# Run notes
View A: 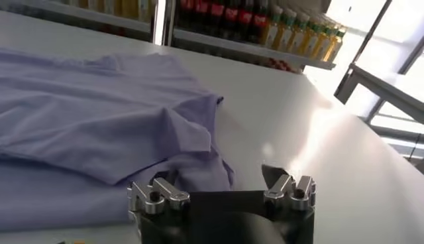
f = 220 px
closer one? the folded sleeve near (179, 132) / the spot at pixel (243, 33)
folded sleeve near (179, 132)
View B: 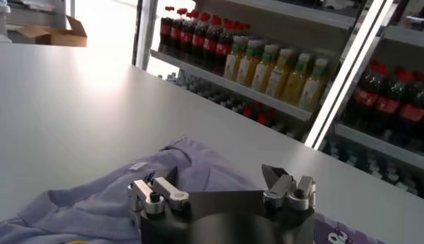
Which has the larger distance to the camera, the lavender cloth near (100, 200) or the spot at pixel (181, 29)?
spot at pixel (181, 29)
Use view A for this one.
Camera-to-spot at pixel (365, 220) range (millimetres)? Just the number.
247
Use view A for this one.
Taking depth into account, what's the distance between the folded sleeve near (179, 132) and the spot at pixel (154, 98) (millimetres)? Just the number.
110
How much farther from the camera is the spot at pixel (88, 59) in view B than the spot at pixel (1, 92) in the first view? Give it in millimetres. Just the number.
260
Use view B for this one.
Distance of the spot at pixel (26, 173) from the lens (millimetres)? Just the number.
199
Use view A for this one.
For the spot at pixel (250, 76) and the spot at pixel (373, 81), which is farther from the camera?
spot at pixel (373, 81)
